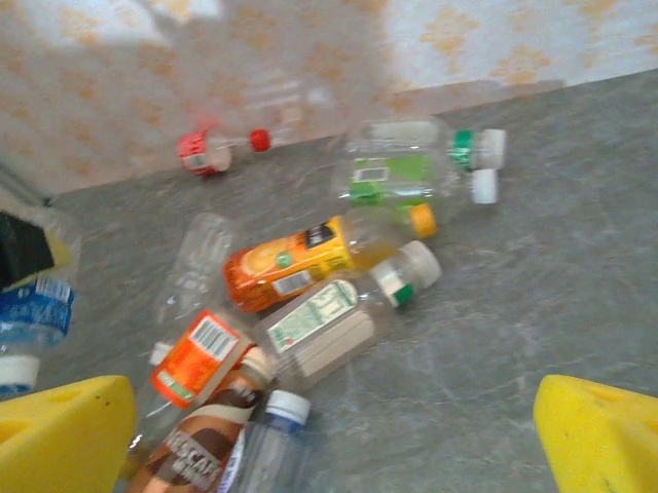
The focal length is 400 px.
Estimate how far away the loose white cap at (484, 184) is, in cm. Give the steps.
Actual span ≈ 3.1 cm
Opposite edges: (484, 169), (484, 203)
Span in the image = 203 - 169 = 34 px
Depth = focal length * actual span / span in the image = 400 * 3.1 / 34 = 36.5 cm
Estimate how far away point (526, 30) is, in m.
0.423
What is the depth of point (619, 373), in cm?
28.0
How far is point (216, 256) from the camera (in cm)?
41.1
